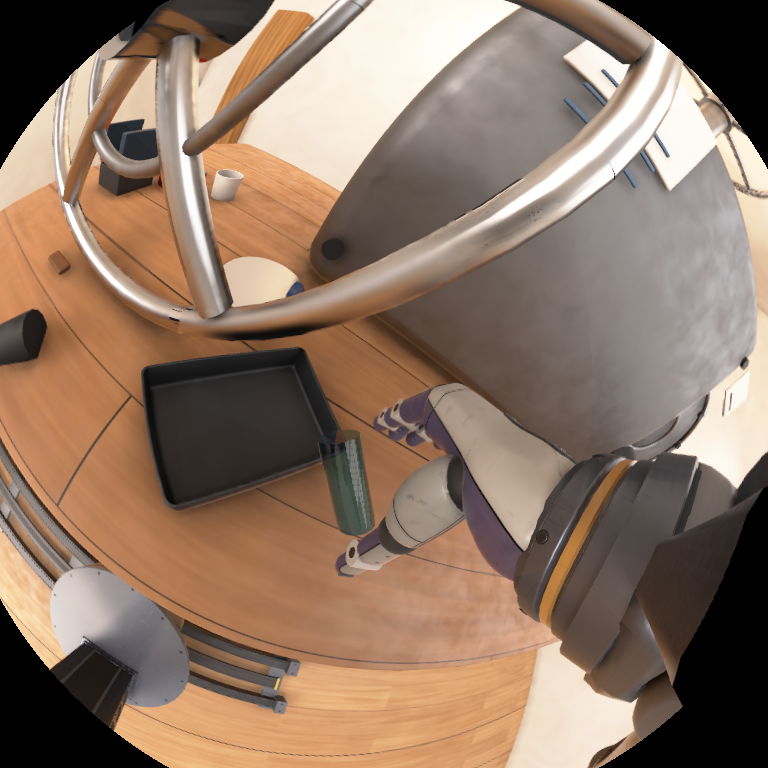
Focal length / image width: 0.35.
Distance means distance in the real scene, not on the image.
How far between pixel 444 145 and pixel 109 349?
42.9 centimetres

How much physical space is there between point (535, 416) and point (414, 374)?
0.27m

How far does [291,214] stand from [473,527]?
2.101 ft

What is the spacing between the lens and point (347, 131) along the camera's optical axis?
1.21m

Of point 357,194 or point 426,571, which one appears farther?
point 357,194

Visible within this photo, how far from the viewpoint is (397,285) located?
12.6 centimetres

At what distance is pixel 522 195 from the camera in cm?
8.3

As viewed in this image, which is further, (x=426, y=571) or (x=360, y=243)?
(x=360, y=243)

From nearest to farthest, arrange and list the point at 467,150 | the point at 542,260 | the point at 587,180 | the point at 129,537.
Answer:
the point at 587,180 → the point at 129,537 → the point at 467,150 → the point at 542,260

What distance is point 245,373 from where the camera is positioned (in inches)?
9.86

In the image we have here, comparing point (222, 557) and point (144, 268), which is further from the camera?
point (144, 268)

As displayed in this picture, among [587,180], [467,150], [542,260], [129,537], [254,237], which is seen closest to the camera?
[587,180]

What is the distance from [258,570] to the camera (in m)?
0.16

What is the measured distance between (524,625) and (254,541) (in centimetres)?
44.0

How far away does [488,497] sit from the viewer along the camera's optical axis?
0.234 ft

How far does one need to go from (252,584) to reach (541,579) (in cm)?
21.5

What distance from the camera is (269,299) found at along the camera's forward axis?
0.31 m

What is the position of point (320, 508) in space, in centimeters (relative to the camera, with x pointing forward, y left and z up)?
(22.8, 6.0, -11.8)

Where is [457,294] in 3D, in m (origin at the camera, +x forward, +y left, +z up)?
(0.352, -0.104, 0.127)

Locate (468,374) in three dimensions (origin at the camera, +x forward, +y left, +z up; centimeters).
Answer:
(44.5, -14.7, 1.6)

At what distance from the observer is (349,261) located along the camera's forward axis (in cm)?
35.3

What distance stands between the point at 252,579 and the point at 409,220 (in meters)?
0.42

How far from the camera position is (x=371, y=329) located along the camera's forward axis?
0.42 m
